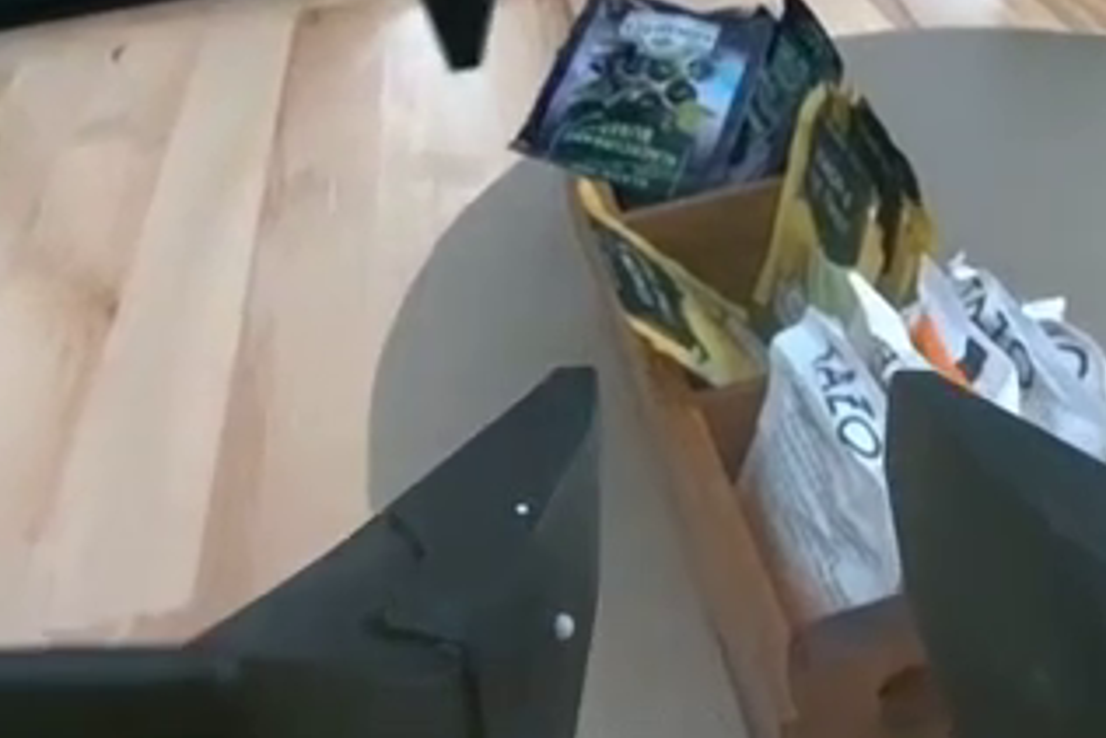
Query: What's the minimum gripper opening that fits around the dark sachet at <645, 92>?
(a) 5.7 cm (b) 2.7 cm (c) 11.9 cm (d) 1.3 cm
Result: a
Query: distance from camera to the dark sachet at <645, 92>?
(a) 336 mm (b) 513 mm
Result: a
